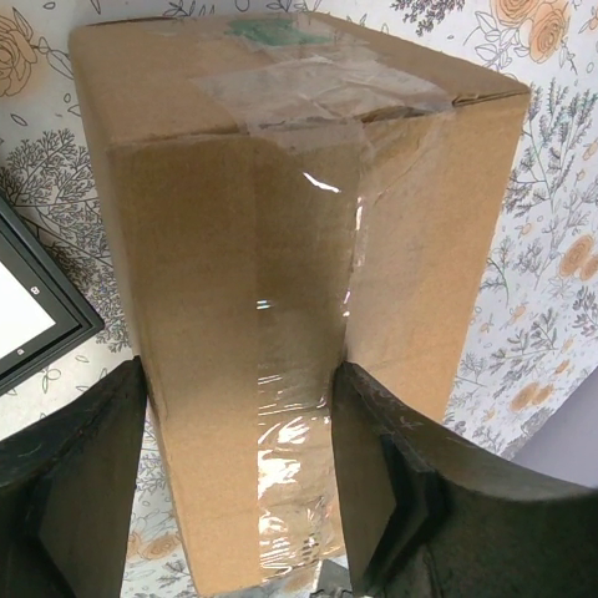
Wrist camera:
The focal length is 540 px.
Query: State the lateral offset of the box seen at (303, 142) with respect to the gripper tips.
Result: right 1.2 cm
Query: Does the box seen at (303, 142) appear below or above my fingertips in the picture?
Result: above
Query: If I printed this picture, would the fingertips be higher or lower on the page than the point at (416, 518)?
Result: higher
